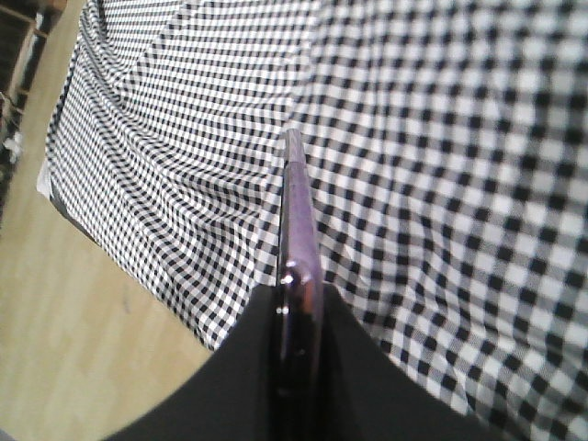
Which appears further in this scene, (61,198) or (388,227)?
(61,198)

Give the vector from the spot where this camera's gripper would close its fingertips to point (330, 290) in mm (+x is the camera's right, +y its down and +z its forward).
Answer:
(8, -9, -9)

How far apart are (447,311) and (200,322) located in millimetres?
351

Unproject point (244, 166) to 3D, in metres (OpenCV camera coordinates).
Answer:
(-0.074, -0.056, 0.642)

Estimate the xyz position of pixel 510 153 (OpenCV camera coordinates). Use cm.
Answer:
(13.9, -3.4, 30.0)

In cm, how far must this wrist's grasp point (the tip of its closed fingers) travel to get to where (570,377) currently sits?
24.3

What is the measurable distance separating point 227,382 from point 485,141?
0.289 meters

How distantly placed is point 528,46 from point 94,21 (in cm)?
115.5

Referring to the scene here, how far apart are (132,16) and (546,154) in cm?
100.0

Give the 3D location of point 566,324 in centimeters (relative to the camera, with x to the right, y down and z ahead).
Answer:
(16.2, 7.2, 27.8)

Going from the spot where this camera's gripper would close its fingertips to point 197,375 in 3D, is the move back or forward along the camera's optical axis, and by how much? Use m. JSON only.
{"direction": "back", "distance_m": 0.044}

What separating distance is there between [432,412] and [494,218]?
0.879ft

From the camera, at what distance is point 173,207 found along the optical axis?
735 mm

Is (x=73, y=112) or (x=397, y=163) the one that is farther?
(x=73, y=112)

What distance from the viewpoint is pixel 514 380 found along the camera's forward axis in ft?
1.008

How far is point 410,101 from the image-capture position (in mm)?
368

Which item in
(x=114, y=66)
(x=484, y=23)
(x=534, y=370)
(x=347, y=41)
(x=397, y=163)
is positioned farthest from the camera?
(x=114, y=66)

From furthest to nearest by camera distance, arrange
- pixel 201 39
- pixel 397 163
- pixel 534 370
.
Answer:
pixel 201 39
pixel 397 163
pixel 534 370

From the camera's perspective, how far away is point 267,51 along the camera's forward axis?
66.1 centimetres

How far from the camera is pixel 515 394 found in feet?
1.000

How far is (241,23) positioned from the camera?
725 mm

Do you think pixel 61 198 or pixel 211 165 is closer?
pixel 211 165

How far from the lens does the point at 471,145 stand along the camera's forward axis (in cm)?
32.2

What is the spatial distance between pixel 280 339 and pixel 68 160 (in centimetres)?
123.2

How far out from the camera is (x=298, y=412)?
0.092 metres

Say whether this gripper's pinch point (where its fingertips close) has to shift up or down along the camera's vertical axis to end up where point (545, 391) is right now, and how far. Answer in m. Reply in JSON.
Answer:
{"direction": "down", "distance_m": 0.088}

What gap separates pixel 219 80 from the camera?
736 mm
